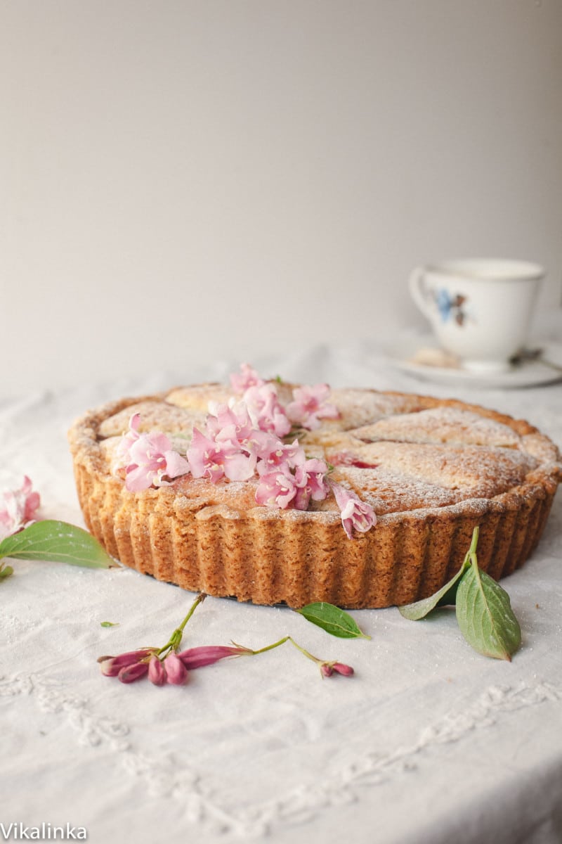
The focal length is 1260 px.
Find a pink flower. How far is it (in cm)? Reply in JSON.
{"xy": [148, 458], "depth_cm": 63.0}
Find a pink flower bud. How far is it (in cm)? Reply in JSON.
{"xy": [208, 655], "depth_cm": 57.1}
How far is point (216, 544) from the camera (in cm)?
61.8
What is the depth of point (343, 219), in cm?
111.7
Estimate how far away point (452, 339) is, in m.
1.019
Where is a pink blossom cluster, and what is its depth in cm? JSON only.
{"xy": [249, 450], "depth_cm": 63.0}
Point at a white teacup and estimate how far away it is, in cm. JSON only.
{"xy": [478, 307], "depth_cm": 99.3}
